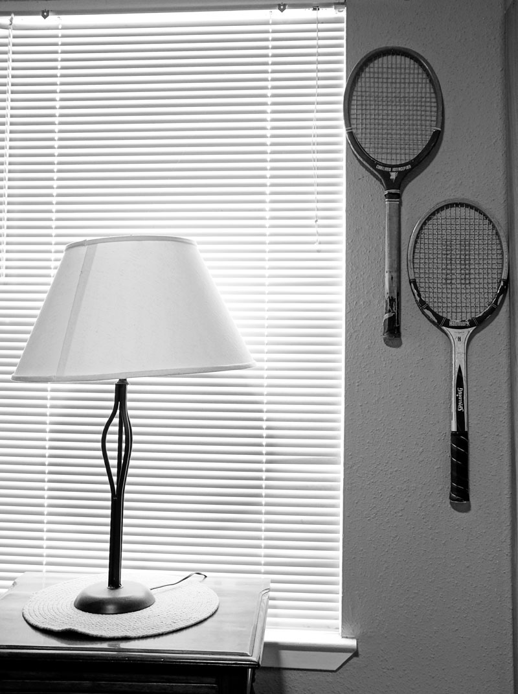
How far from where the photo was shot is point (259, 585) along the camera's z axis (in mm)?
1409

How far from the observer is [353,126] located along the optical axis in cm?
152

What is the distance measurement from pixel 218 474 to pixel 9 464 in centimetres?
58

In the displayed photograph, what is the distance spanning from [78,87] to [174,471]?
109 centimetres

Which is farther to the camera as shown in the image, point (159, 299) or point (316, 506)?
point (316, 506)

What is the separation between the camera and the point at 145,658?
41.4 inches

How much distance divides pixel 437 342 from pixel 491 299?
17cm

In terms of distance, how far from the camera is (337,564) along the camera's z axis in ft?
5.08

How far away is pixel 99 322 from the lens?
1037 millimetres

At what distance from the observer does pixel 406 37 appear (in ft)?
5.12

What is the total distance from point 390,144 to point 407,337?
0.49 meters

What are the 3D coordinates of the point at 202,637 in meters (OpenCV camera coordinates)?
(-0.10, 0.54, 1.12)

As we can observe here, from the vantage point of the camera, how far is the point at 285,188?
1.60 metres

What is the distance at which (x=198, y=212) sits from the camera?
63.8 inches

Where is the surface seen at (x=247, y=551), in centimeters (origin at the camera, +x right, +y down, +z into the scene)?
(-3, 54, 158)

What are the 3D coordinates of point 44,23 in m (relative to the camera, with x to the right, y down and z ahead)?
(-0.60, -0.90, 1.67)

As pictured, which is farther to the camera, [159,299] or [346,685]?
[346,685]

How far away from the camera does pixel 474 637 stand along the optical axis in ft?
4.80

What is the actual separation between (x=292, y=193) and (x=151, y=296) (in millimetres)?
689

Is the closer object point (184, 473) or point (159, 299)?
point (159, 299)

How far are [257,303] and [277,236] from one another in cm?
19
